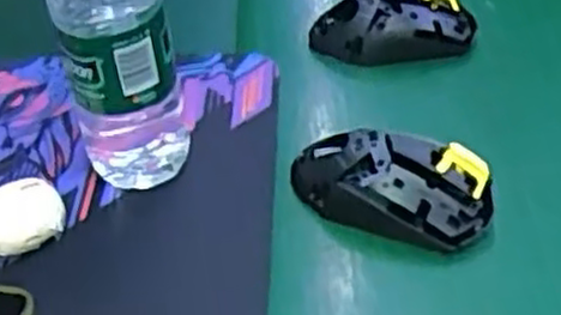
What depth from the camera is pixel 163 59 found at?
50.0cm

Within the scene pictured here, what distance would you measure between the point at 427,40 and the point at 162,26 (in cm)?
23.4

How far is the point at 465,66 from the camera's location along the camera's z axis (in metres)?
0.65

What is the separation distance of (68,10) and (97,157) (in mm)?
112

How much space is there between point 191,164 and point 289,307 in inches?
4.88

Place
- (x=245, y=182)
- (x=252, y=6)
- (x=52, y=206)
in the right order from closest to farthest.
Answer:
(x=52, y=206) → (x=245, y=182) → (x=252, y=6)

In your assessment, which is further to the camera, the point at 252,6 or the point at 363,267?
the point at 252,6

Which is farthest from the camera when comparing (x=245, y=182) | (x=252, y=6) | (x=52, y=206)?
(x=252, y=6)

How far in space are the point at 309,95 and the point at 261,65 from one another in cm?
4.0

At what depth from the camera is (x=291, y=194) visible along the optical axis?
0.56 meters

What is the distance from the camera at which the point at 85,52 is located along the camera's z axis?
0.48 meters

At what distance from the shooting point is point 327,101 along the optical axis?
0.62 m

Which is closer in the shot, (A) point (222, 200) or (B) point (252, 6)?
(A) point (222, 200)

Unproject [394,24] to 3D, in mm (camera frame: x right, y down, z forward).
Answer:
(81, -95, 655)

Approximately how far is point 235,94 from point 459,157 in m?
0.16

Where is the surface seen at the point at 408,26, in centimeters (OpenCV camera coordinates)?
(9.0, -9.4, 65.5)

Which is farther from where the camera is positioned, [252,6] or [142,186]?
[252,6]

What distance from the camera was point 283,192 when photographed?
22.19 inches

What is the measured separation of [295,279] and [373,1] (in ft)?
0.79

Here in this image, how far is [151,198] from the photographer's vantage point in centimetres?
54.7

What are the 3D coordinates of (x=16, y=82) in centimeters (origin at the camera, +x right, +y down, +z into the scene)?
(-19.1, -5.4, 63.4)

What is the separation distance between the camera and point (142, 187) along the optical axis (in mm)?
552

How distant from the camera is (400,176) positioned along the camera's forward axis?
53.0cm
